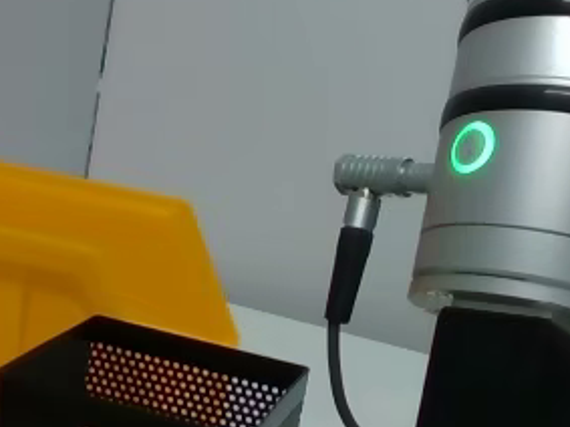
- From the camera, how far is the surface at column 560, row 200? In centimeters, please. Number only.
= 29.3
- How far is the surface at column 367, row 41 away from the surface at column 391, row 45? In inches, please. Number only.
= 0.7
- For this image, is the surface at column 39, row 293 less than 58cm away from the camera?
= yep
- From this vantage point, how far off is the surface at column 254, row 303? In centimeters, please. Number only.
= 92.9
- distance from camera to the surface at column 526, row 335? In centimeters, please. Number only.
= 29.4
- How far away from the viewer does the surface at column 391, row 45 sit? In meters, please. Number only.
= 0.888
